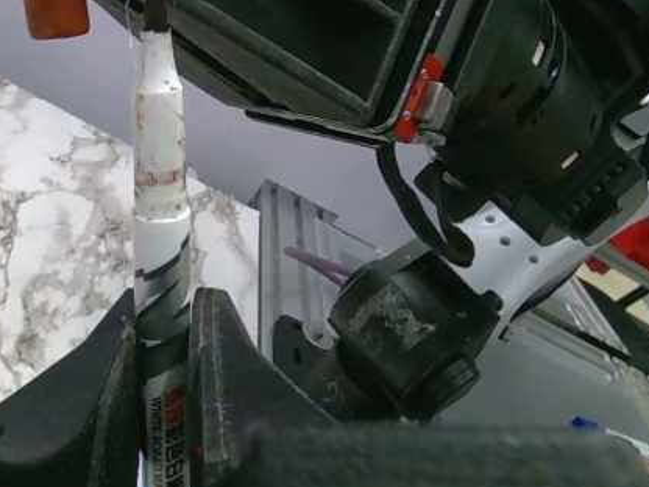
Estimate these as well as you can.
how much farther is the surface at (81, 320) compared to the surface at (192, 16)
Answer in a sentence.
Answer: Behind the surface at (192, 16), at a greater camera distance, sits the surface at (81, 320), by 29.4 centimeters.
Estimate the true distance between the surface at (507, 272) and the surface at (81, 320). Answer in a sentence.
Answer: The estimated distance from the surface at (81, 320) to the surface at (507, 272) is 25.9 centimeters.
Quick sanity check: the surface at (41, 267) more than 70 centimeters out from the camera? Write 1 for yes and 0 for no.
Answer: 0
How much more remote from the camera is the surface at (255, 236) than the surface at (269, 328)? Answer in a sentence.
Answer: The distance from the camera to the surface at (255, 236) minus the distance to the surface at (269, 328) comes out to 10.0 centimeters.
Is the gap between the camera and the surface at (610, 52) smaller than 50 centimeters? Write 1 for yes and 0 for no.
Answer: 1
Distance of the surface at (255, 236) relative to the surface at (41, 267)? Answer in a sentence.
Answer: The segment joining the surface at (41, 267) and the surface at (255, 236) has a length of 23.8 centimeters.
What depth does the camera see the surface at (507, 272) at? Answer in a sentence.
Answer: Relative to the camera, the surface at (507, 272) sits at a depth of 41.4 centimeters.
